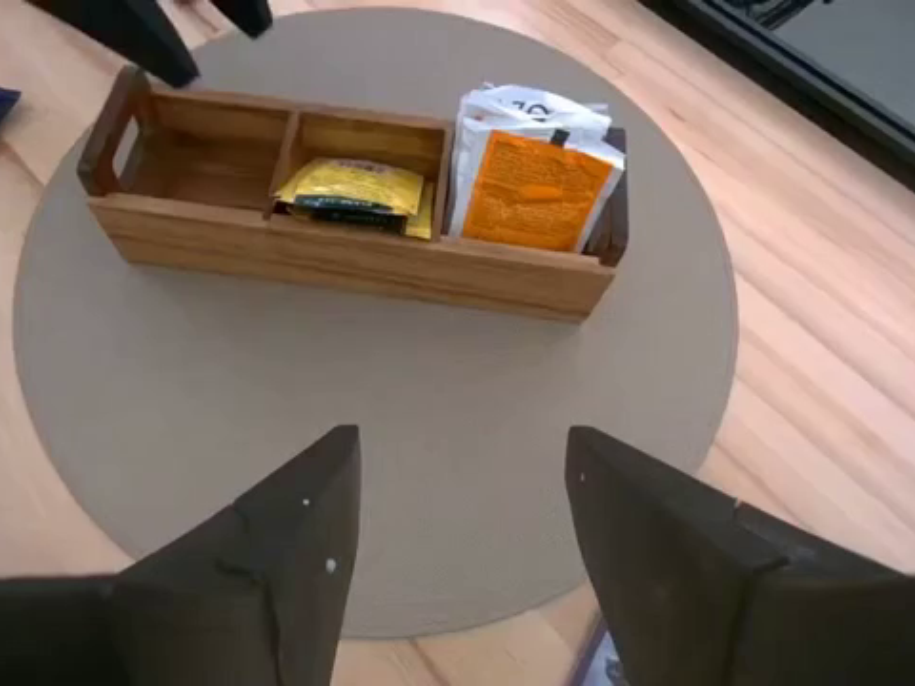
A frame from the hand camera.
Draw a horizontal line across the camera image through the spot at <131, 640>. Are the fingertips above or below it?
above

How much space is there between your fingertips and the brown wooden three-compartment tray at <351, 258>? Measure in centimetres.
19.5 cm

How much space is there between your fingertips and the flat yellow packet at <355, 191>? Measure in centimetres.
20.4 cm

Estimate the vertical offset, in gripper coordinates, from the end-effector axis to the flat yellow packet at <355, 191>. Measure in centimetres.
up: 2.3 cm

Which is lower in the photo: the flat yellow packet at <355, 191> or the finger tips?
the finger tips

